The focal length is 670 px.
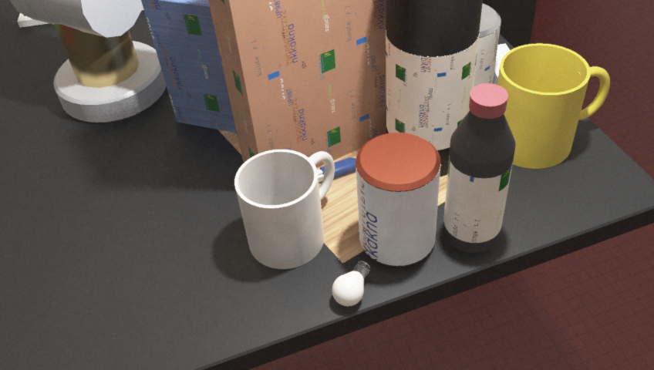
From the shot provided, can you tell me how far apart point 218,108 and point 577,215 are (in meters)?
0.406

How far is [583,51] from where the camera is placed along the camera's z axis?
241.9cm

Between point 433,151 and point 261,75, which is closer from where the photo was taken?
point 433,151

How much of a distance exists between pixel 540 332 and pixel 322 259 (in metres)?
1.140

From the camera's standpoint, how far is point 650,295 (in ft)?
5.488

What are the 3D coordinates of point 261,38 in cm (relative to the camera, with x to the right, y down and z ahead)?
(-5.8, -13.0, 59.5)

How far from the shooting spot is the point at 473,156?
55.8 cm

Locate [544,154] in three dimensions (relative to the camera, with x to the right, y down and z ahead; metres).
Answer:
(0.228, -0.032, 0.699)

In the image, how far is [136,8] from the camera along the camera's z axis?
77.8cm

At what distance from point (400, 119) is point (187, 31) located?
242mm

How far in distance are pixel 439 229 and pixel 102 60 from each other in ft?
1.447

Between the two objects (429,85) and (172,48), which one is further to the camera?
(172,48)

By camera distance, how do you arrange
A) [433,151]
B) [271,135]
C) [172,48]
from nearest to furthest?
[433,151] < [271,135] < [172,48]

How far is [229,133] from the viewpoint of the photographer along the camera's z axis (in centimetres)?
78.9

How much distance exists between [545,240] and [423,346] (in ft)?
3.370

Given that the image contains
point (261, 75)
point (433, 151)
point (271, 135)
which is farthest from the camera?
point (271, 135)

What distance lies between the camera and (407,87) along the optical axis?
63.9cm

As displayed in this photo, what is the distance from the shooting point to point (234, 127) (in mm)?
783

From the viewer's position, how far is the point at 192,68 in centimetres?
73.9

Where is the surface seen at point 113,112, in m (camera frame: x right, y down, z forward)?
(-0.258, -0.088, 0.807)

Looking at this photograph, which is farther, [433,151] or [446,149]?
[446,149]

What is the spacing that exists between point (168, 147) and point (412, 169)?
1.099ft

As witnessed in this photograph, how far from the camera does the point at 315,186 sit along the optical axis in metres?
0.599
